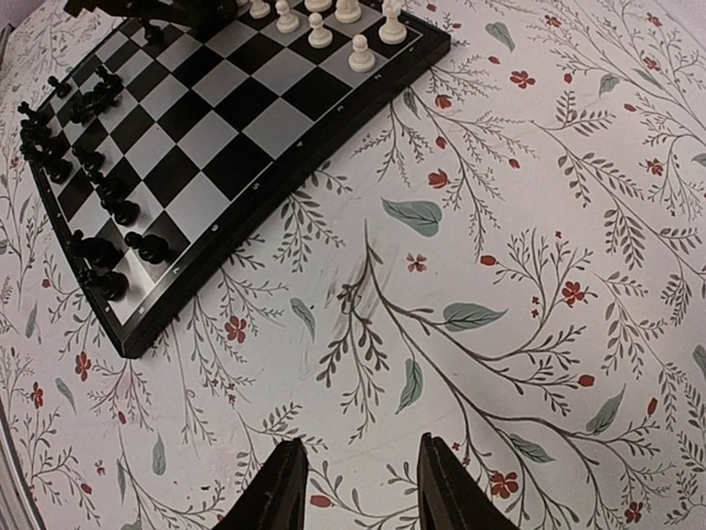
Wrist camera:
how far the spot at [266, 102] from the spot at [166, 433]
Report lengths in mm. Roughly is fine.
About 205 mm
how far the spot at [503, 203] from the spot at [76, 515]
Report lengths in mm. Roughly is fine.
About 351 mm
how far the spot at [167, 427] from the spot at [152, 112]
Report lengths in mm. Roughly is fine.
About 206 mm
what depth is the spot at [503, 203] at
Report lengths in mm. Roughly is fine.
About 194 mm
